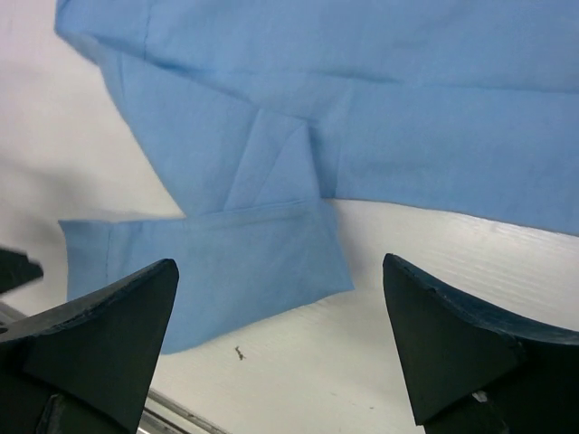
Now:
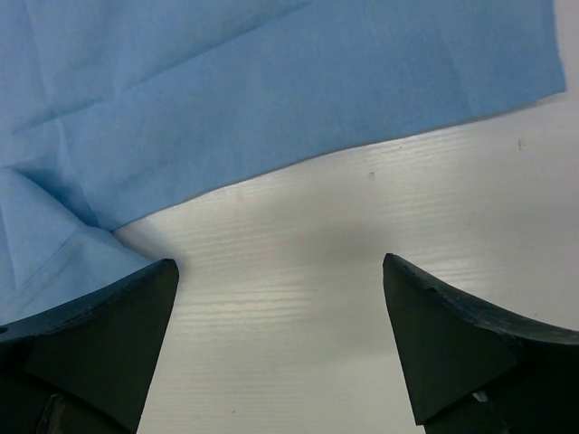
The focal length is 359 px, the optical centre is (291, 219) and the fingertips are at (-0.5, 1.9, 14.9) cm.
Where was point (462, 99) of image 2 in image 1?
out of view
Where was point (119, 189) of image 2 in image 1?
[371, 168]
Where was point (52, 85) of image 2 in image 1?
[367, 51]
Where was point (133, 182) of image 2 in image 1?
[388, 168]
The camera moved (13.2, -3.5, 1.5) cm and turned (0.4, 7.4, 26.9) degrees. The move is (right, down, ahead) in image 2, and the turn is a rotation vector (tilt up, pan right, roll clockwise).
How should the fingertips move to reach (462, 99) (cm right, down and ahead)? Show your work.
Same point in image 1: out of view, so can't triangulate
Depth ≈ 21.8 cm
Right of the camera ≈ 10.5 cm
Down from the camera ≈ -7.4 cm
Offset = (right, down, depth) − fingertips = (10.5, -7.4, 21.8) − (-0.5, 1.9, 14.9) = (11.0, -9.3, 6.9) cm
Would the fingertips close on that exact spot? no
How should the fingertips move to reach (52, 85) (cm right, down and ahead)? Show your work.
Same point in image 1: (367, 51)
Lens distortion: small
Corrected for the turn = (367, 51) rotated by (-0.4, -7.4, -26.9) degrees = (239, 49)
Parallax in x = 239 − 52 = 187 px
Pixels from centre = 239 − 291 = -52 px
Depth = (focal length × move right − pixels from centre × move ahead) ÷ parallax = (359 × 13.2 − (-52) × 1.5) ÷ 187 = (4738.8 − (-78)) ÷ 187 = 4816.8 ÷ 187 = 25.8 cm
Right of the camera ≈ -17.5 cm
Down from the camera ≈ -9.8 cm
Offset = (right, down, depth) − fingertips = (-17.5, -9.8, 25.8) − (-0.5, 1.9, 14.9) = (-17.0, -11.7, 10.9) cm
Would the fingertips close on that exact spot? no
